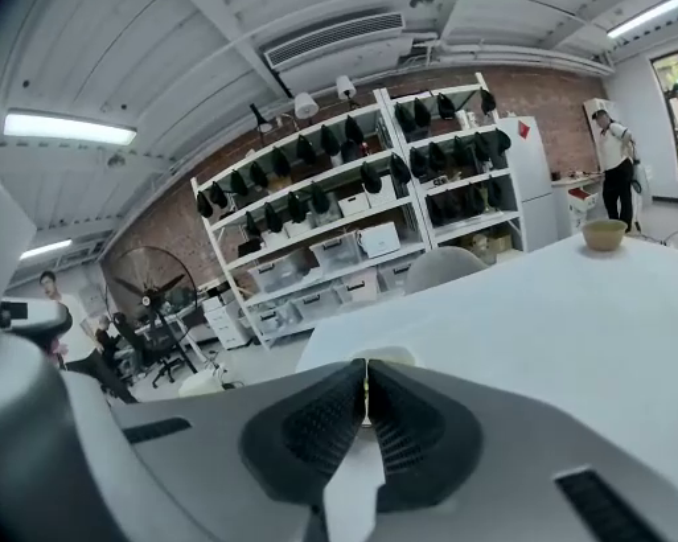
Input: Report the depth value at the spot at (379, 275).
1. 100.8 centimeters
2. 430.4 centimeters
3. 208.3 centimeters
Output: 3
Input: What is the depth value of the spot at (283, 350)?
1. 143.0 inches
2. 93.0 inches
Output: 2
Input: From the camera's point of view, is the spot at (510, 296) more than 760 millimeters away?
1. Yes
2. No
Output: 2
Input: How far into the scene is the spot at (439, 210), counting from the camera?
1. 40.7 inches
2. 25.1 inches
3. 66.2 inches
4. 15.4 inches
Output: 3
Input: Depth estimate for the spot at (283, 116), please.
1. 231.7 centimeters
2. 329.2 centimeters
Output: 1
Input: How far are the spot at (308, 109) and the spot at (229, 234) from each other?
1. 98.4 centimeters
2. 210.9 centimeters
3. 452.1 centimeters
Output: 2
